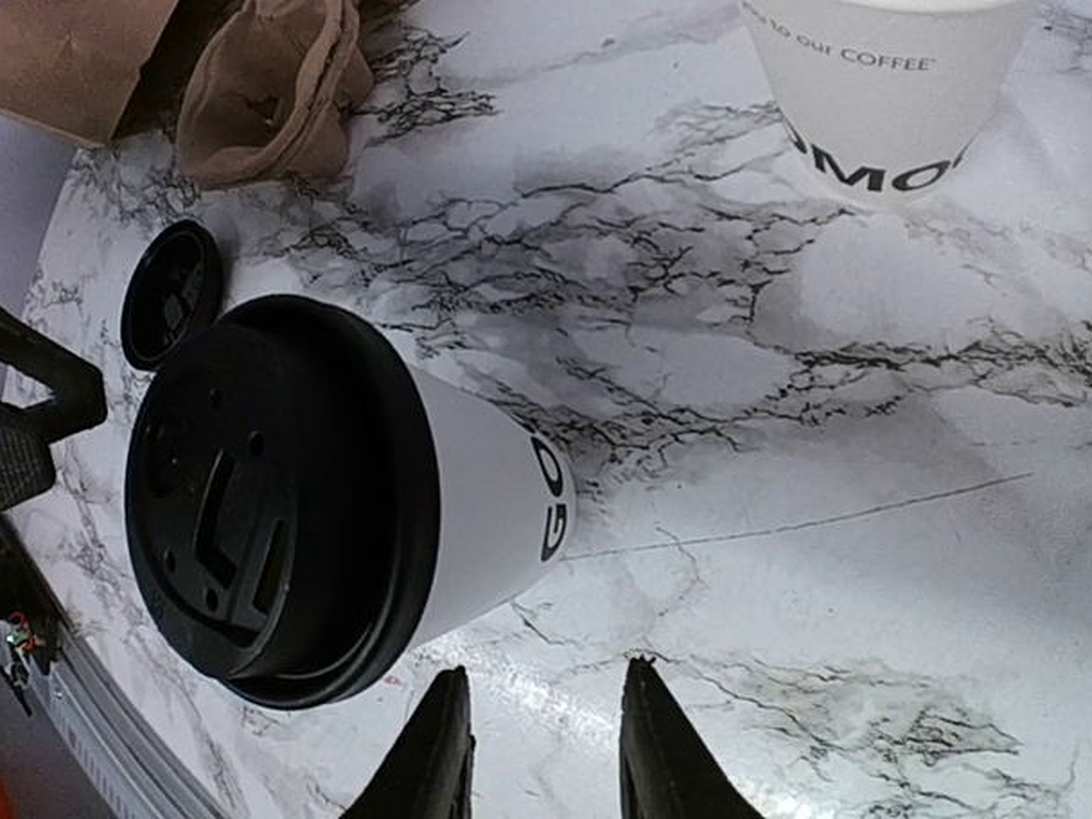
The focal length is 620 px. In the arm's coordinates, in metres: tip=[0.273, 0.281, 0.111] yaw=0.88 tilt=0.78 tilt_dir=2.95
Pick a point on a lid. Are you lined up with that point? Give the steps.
Lid: pixel (171, 302)
Where the gripper would land, going straight down: (679, 607)
Offset right in the image: about -0.283 m
Offset up in the image: about 0.150 m
Image right, in the arm's axes = (cos(yaw), sin(yaw)) = (cos(0.88), sin(0.88)) = (0.637, 0.771)
Image up, in the arm's axes = (-sin(yaw), cos(yaw)) = (-0.771, 0.637)
Move = offset right * image right + offset up * image up = -0.283 * (0.637, 0.771) + 0.150 * (-0.771, 0.637) = (-0.296, -0.123) m
New position = tip + move = (0.273, 0.281) + (-0.296, -0.123) = (-0.023, 0.158) m
Length of the move = sqrt((-0.296)^2 + (-0.123)^2) = 0.321 m
Lined up (within 0.02 m)? 0.321 >= 0.02, so no
